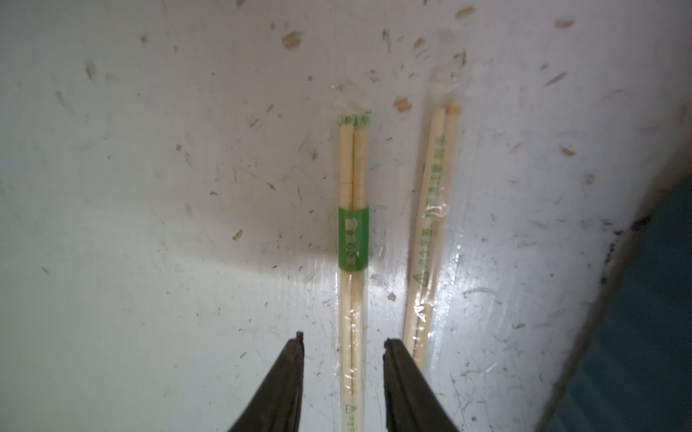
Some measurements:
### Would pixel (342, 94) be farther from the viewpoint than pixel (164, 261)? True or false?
false

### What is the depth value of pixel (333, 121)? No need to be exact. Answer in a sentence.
The camera is 4 inches from pixel (333, 121).

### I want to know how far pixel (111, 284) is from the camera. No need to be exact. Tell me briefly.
Around 5 inches.

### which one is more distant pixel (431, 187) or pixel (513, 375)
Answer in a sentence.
It would be pixel (513, 375).

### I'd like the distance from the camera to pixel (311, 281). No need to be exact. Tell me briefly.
Close to 5 inches.

